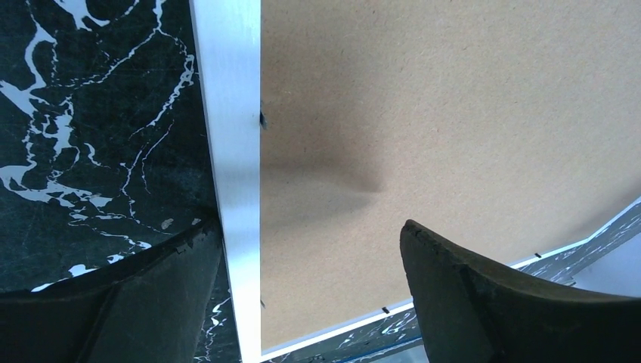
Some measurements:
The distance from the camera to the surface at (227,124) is 102 millimetres.
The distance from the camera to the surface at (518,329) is 61 millimetres.
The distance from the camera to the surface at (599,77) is 161 millimetres.
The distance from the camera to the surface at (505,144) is 175 millimetres.
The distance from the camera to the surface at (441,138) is 150 millimetres.
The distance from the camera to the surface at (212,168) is 124 millimetres.
